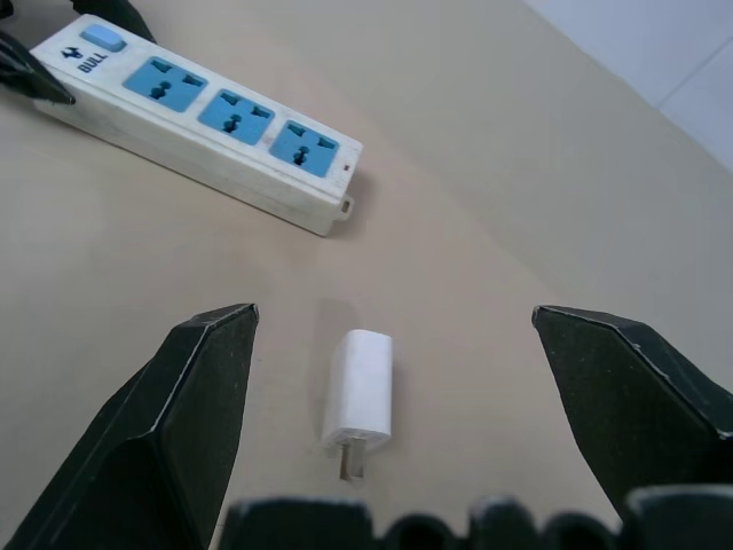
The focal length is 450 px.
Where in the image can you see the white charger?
[362, 389]

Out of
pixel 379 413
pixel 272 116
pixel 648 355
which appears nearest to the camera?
pixel 648 355

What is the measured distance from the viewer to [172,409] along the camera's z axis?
6.1cm

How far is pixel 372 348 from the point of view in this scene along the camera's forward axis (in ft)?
0.694

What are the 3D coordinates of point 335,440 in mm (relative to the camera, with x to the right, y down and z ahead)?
(-11, 72, 196)

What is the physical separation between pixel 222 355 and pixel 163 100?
20.7cm

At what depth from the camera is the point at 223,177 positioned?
0.251 metres

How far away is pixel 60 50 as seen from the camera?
22.9 centimetres

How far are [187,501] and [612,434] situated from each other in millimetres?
67

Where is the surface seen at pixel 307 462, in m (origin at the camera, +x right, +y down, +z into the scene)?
(-0.024, 0.084, 0.200)

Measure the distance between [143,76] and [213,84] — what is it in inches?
1.44

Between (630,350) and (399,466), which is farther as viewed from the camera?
(399,466)

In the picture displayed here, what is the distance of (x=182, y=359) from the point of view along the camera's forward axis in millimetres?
68

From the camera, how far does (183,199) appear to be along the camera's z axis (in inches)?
9.84

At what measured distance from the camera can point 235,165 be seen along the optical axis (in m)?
0.244

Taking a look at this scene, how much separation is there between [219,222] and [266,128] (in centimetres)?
6.0

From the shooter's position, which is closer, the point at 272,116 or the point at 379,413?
the point at 379,413

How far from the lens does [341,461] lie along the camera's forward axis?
19.7 cm
